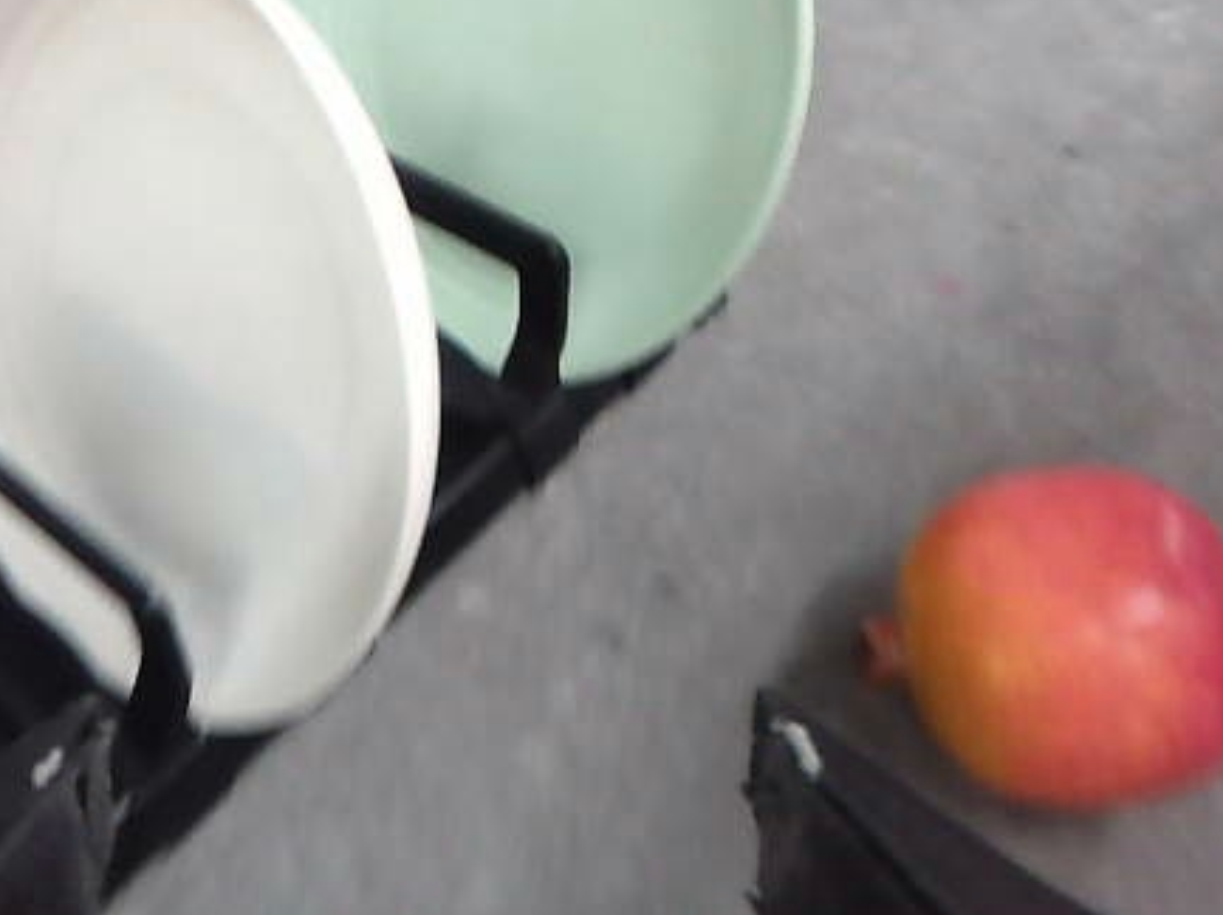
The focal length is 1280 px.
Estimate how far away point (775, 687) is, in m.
0.356
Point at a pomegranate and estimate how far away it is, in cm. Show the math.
Position in the image: (1077, 642)
Edge pixels: (958, 761), (1204, 515)
Size in the image = sqrt((1204 - 958)**2 + (761 - 515)**2) = 348 px
Actual size ~ 8.0 cm
Distance from the camera = focal length * actual size / size in the image = 1280 * 8.0 / 348 = 29.4 cm
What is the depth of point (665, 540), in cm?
39.3
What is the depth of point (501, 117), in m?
0.418
